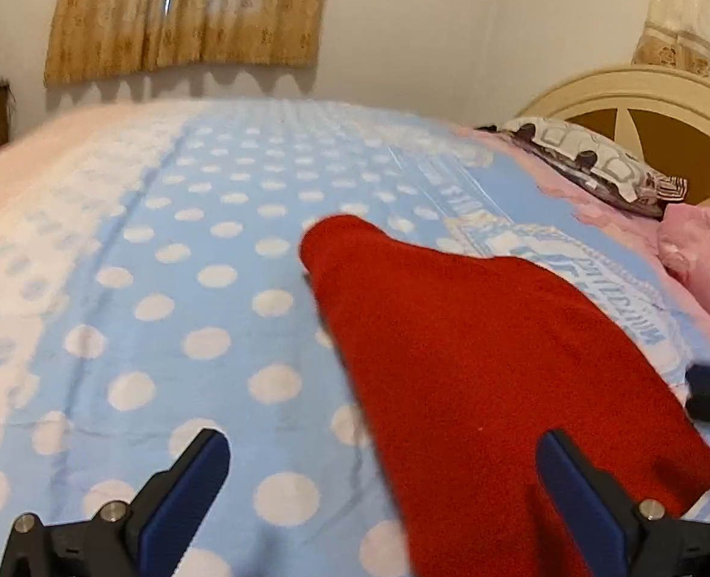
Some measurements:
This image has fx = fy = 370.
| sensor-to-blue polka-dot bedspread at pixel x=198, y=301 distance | 0.25 meters |
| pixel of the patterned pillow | x=590, y=162 |
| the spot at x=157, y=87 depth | 1.55 meters |
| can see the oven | no |
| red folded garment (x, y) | x=488, y=398 |
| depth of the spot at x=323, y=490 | 0.16 meters |
